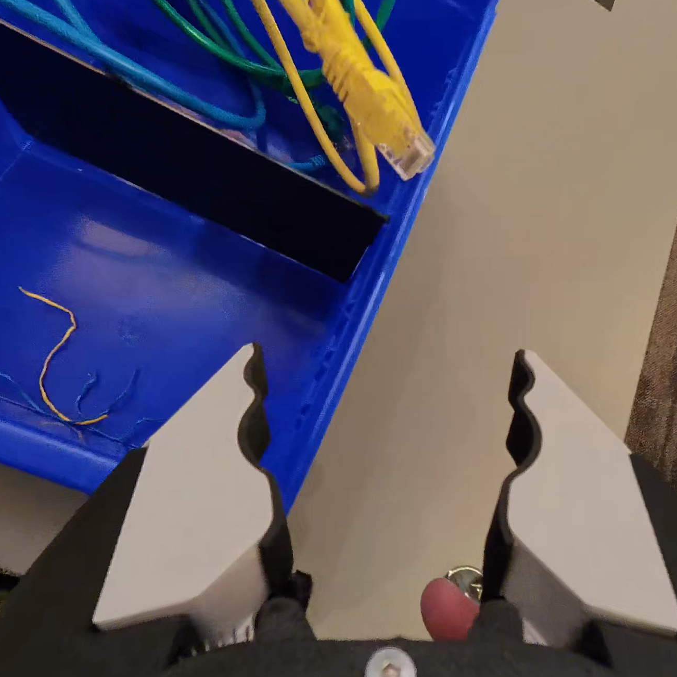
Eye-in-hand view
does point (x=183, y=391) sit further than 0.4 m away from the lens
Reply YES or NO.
NO
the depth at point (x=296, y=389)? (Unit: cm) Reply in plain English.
Looking through the camera, point (x=296, y=389) is about 23.8 cm away.
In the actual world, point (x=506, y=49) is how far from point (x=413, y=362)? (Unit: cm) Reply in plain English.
The vector from point (x=506, y=49) to point (x=413, y=362) has a length of 27.5 cm.
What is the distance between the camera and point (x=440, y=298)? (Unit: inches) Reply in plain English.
From the viewpoint of this photo, point (x=440, y=298) is 10.8 in away.
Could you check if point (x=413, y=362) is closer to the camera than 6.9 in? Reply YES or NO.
NO
